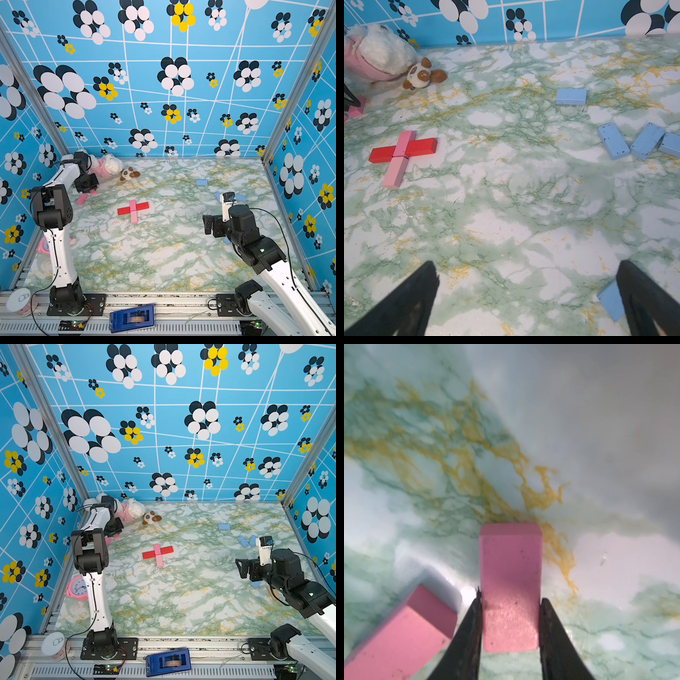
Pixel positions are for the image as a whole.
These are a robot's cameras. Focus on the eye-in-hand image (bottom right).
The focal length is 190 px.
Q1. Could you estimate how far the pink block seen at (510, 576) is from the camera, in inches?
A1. 3 inches.

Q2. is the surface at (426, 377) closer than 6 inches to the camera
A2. Yes.

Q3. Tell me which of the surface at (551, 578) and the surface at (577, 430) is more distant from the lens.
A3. The surface at (551, 578).

